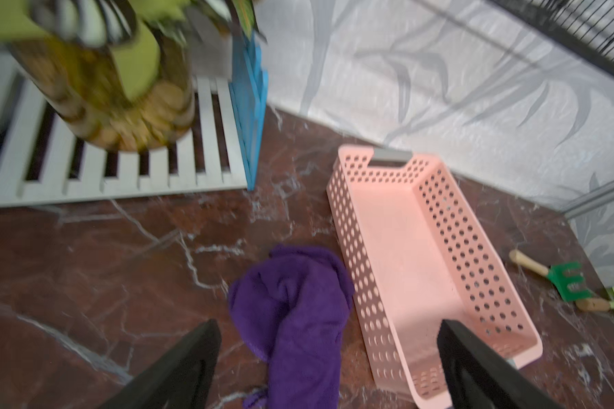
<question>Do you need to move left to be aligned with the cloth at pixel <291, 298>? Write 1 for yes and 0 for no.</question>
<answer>1</answer>
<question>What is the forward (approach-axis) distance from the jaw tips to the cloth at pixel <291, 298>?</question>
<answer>0.129 m forward.</answer>
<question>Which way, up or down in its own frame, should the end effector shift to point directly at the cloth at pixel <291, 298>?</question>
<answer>Down.</answer>
